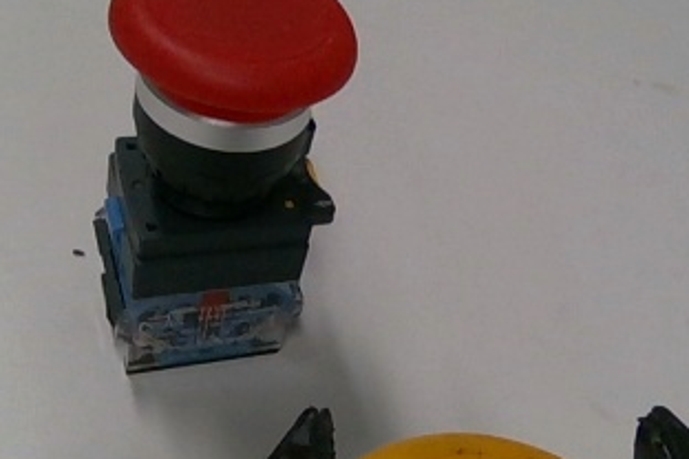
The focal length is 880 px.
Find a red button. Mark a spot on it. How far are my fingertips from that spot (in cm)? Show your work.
Where the fingertips would meet: at (459, 439), depth ~ 10.0 cm
Red button: at (235, 34), depth ~ 12.6 cm
Forward = object depth - fingertip depth = 12.6 - 10.0 = 2.6 cm
Right of the fingertips ~ -3.0 cm
Down from the fingertips ~ -5.2 cm
Straight-line distance = sqrt(forward**2 + right**2 + down**2) = sqrt(2.6**2 + (-3.0)**2 + (-5.2)**2) = 6.5 cm
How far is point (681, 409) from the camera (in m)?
0.20
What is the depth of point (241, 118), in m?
0.13
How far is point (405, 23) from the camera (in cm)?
28.0
